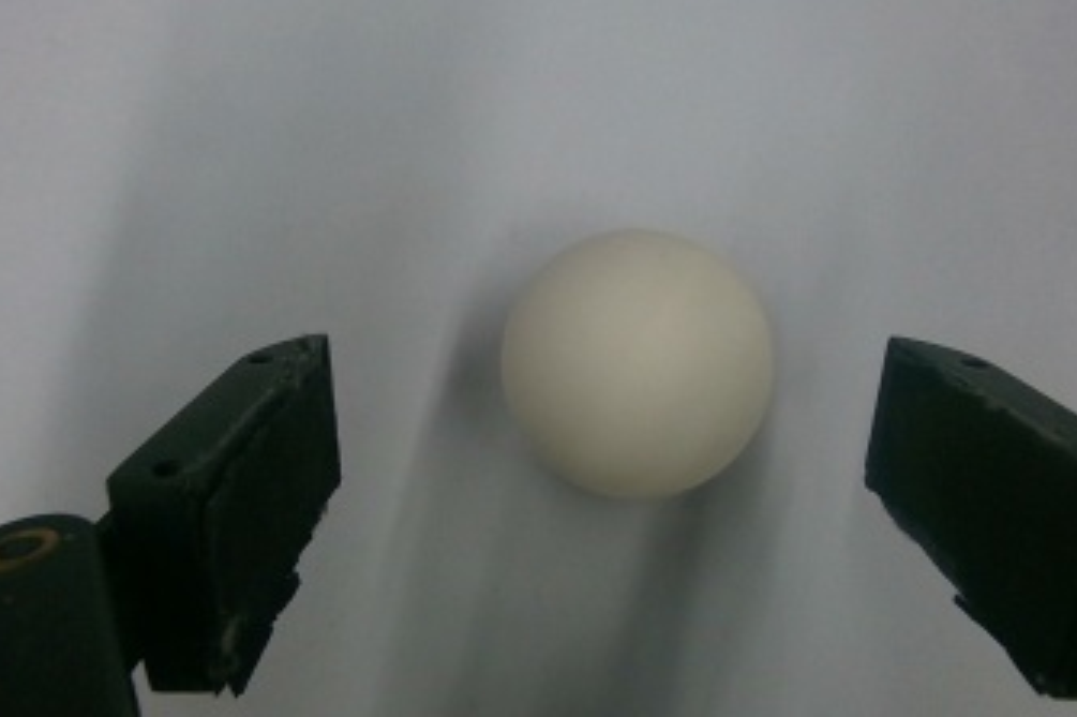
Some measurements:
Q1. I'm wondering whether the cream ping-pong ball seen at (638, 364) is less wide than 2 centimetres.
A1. No.

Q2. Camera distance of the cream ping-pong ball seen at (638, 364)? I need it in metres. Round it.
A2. That's 0.09 metres.

